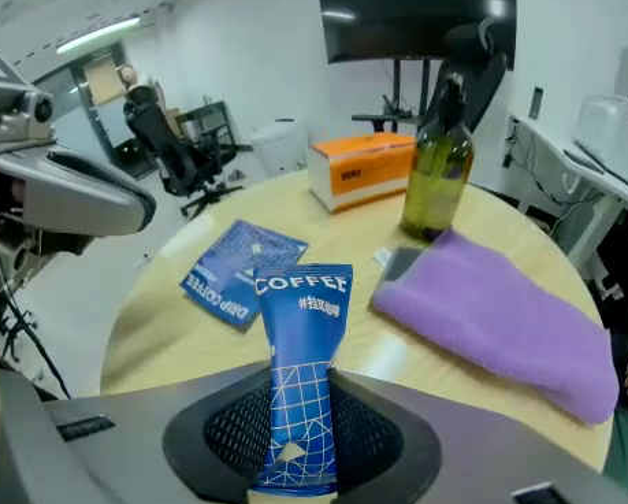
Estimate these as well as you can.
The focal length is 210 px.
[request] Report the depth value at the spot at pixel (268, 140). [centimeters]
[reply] Roughly 187.4 cm.
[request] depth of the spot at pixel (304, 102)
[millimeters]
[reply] Close to 2098 mm.
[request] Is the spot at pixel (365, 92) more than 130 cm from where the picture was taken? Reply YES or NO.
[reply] YES
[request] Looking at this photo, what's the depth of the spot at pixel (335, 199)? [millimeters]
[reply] About 282 mm.
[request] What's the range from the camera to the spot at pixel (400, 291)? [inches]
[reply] The depth is 7.0 in.
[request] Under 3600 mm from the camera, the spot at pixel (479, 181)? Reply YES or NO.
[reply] YES
